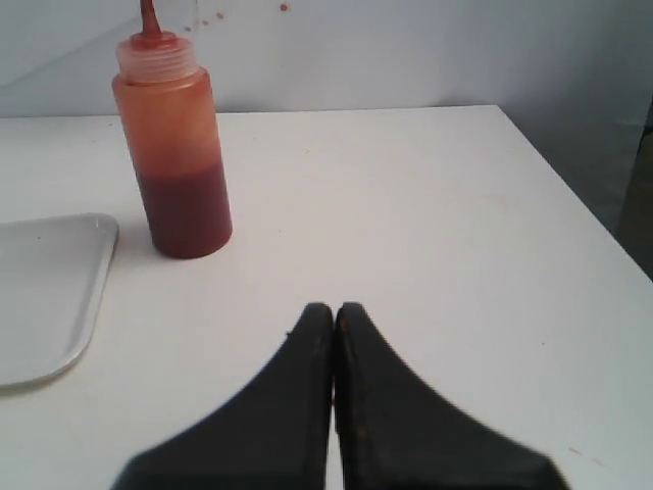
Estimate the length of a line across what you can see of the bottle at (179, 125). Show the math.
True size ≈ 7.1 cm
Opposite edges: (127, 139), (215, 117)
Size in the image = √((215 − 127)² + (139 − 117)²) = 91 px
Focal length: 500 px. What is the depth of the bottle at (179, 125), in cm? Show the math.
Distance from the camera = focal length × true size / size in the image = 500 × 7.1 / 91 = 39.0 cm
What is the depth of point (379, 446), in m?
0.064
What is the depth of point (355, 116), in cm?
77.1
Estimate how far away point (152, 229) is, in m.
0.451
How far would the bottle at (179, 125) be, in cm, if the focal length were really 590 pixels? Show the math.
Distance from the camera = focal length × true size / size in the image = 590 × 7.1 / 91 = 46.0 cm
